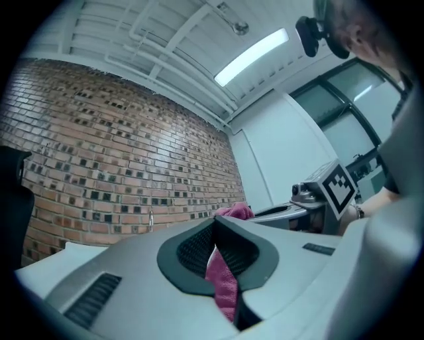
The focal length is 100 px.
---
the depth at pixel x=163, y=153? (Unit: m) 0.832 meters
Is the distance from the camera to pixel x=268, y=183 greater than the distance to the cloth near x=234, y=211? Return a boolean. true
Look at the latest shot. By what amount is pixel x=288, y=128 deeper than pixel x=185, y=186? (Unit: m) 0.437 meters
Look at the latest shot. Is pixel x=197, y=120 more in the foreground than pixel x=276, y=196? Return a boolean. false
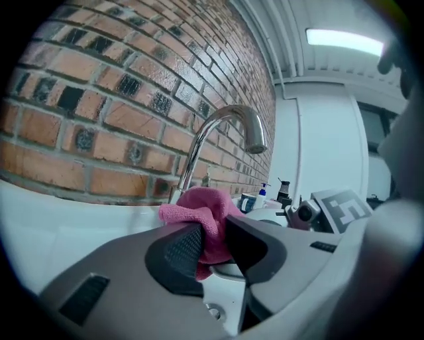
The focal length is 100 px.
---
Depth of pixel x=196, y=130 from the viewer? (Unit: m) 0.276 meters
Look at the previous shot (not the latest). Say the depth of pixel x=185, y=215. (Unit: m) 0.751 meters
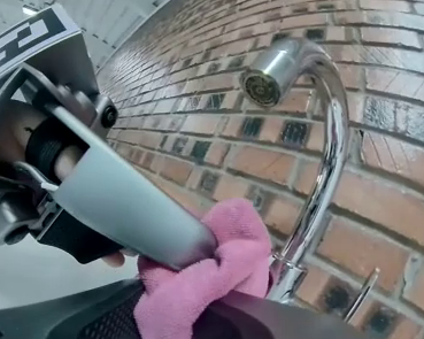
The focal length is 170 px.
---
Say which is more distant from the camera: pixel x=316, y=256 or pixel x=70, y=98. pixel x=316, y=256
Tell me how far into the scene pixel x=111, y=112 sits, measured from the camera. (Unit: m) 0.127 meters
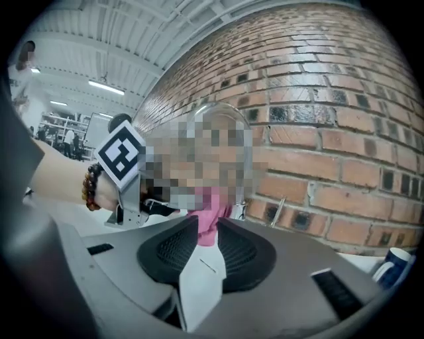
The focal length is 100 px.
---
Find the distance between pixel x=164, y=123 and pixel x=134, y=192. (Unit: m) 0.714 meters
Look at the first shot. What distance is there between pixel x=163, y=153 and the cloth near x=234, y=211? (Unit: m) 0.862 meters
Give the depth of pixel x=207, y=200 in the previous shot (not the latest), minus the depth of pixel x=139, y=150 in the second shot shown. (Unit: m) 0.151 meters
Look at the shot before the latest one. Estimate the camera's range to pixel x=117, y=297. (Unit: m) 0.050 meters
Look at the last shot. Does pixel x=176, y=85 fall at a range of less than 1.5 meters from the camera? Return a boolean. true
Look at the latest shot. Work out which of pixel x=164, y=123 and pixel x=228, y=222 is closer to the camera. pixel x=228, y=222
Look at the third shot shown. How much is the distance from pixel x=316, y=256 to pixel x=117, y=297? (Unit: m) 0.235 meters
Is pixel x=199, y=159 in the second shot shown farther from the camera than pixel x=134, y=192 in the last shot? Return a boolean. true
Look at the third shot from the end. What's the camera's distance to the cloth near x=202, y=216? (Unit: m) 0.093 meters
